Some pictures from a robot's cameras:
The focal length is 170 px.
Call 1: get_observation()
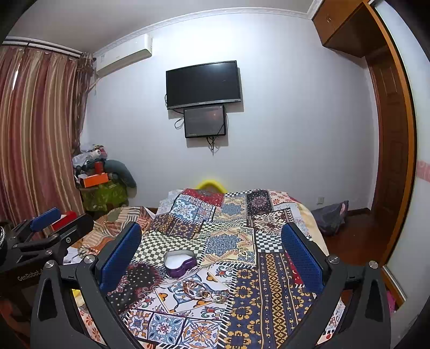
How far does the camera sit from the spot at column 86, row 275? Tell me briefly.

0.05m or so.

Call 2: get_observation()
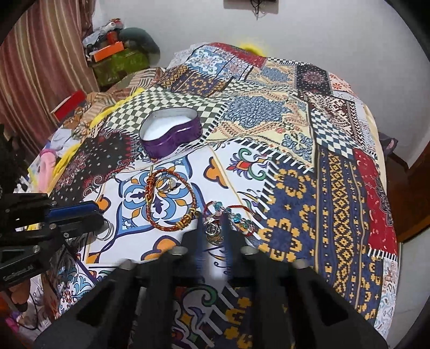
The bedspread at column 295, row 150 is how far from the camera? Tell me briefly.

That's 0.20m.

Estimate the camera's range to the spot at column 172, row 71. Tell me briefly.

Depth: 0.47m.

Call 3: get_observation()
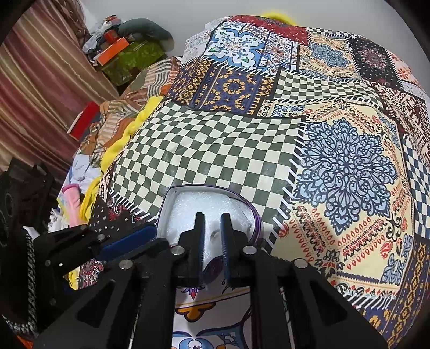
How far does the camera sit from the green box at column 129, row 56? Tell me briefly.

0.95m, roughly.

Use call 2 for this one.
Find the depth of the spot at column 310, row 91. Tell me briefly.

Around 0.44m.

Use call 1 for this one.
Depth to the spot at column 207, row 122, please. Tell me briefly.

It's about 1.48m away.

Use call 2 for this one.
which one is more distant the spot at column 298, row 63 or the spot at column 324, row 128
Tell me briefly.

That's the spot at column 298, row 63.

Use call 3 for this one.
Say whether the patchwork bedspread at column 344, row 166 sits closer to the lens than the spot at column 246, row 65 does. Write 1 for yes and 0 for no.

1

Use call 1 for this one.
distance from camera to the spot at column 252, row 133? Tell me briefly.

1.50m or so.

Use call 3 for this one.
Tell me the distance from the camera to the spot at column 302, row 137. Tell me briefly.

Roughly 0.16m.

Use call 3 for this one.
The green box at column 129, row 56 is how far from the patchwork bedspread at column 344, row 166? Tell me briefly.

roughly 1.48m

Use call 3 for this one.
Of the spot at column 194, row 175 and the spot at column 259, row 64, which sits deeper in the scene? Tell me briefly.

The spot at column 259, row 64, it's more distant.

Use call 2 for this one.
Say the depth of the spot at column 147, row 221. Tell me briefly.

I'd say 0.14m.

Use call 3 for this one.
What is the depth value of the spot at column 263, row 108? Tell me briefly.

0.24m from the camera.

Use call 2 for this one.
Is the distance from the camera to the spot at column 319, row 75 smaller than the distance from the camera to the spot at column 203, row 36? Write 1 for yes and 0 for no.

1

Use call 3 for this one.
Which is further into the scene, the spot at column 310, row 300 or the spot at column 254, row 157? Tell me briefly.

The spot at column 254, row 157 is more distant.

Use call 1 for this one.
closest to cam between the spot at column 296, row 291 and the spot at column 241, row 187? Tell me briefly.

The spot at column 296, row 291 sits closer.

